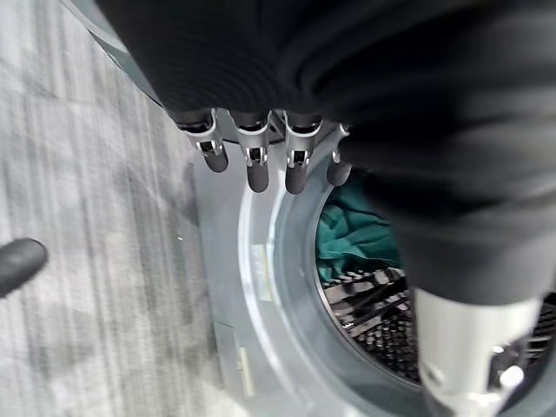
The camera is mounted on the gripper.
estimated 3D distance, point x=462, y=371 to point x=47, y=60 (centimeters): 69.5
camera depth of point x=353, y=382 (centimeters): 33.7
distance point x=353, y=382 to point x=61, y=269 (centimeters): 49.0
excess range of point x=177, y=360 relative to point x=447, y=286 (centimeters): 48.0
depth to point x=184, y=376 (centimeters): 55.1
